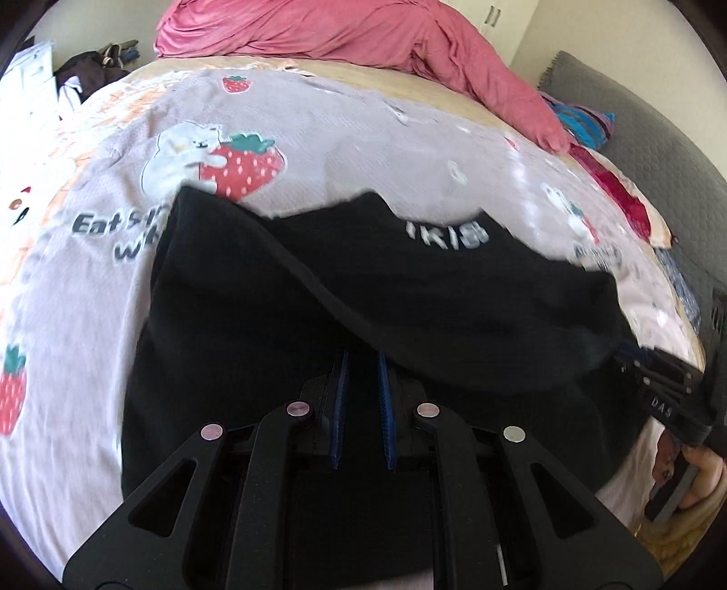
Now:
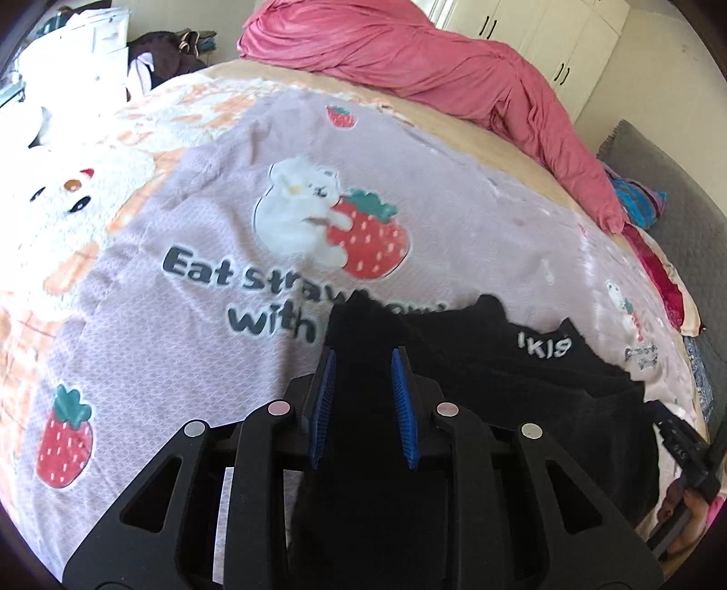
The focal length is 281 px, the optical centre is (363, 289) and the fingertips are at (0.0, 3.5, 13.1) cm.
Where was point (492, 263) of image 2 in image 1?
[383, 170]
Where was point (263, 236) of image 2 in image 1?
[147, 188]
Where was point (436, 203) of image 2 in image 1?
[322, 130]
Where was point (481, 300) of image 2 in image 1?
[358, 197]
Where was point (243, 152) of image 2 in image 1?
[141, 132]
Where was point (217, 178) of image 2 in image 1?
[121, 158]
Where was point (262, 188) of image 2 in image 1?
[151, 153]
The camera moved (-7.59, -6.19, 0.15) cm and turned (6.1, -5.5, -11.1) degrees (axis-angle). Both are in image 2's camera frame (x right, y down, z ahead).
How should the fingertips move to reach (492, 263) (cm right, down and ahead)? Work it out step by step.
Same point in image 1: (383, 170)
Lens distortion: too large to triangulate
Estimated depth ≈ 28.9 cm
Right of the camera ≈ 14.5 cm
Down from the camera ≈ -2.9 cm
Offset = (right, down, depth) - fingertips = (14.5, -2.9, 28.9) - (0.0, 3.5, 13.1) = (14.5, -6.4, 15.8) cm
Between the fingers? no
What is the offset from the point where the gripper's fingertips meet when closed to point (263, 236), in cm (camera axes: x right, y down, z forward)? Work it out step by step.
Same point in image 1: (147, 188)
Lens distortion: too large to triangulate
Estimated depth ≈ 20.8 cm
Right of the camera ≈ -7.8 cm
Down from the camera ≈ -4.2 cm
Offset = (right, down, depth) - fingertips = (-7.8, -4.2, 20.8) - (0.0, 3.5, 13.1) = (-7.8, -7.7, 7.7) cm
Between the fingers? no
